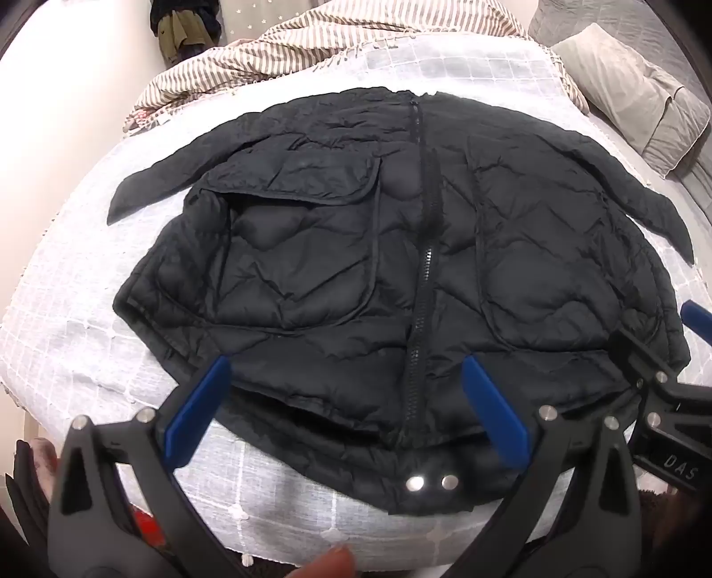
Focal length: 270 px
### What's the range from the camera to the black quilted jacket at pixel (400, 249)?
That's 23.6 centimeters.

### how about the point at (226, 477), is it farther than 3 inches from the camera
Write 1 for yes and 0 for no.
1

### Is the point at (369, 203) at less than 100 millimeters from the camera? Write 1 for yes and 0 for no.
0

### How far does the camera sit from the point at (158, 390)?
The point at (158, 390) sits about 19.8 centimeters away.

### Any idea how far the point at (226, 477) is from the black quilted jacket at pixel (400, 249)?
About 24.0 centimeters, straight-line.

